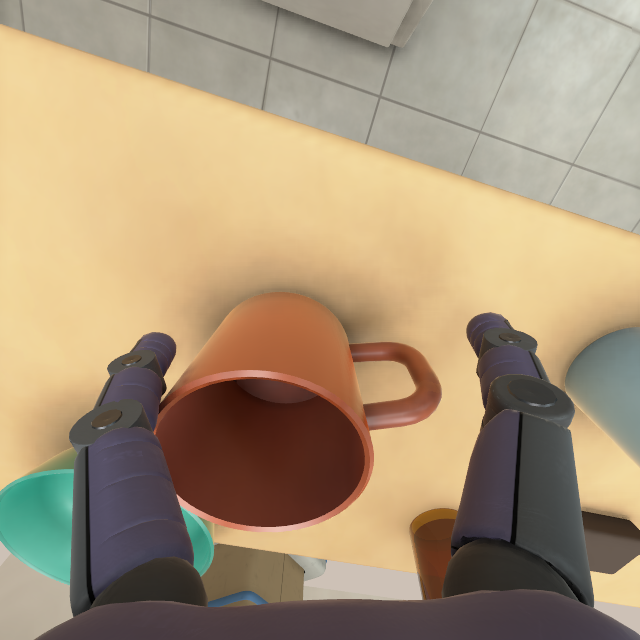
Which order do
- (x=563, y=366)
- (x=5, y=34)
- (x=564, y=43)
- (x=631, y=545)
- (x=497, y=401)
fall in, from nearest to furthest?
1. (x=497, y=401)
2. (x=5, y=34)
3. (x=563, y=366)
4. (x=631, y=545)
5. (x=564, y=43)

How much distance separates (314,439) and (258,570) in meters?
0.534

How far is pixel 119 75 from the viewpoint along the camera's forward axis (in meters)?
0.132

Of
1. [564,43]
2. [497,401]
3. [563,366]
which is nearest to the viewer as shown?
[497,401]

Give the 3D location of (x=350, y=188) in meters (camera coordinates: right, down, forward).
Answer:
(0.016, -0.067, 0.150)

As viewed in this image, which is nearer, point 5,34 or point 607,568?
point 5,34

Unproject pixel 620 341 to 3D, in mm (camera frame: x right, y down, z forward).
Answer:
(180, 13, 176)

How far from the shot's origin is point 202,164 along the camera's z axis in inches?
5.74

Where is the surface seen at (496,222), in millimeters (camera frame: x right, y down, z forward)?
(95, -52, 158)

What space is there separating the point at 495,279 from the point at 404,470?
0.542ft

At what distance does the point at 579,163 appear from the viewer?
85.9 centimetres

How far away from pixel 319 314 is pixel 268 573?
61.8 cm

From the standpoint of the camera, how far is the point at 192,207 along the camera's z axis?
0.506 ft

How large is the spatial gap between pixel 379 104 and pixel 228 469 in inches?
37.34

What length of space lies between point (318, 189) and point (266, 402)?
5.40 inches

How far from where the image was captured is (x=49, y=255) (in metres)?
0.165

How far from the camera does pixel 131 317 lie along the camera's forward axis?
0.594ft

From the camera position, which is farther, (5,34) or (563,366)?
(563,366)

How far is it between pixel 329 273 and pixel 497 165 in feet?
3.152

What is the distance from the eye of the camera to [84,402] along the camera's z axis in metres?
0.209

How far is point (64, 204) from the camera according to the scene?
0.153 m

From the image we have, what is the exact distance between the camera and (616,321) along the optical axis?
183mm

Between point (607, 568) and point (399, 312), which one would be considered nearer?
point (399, 312)
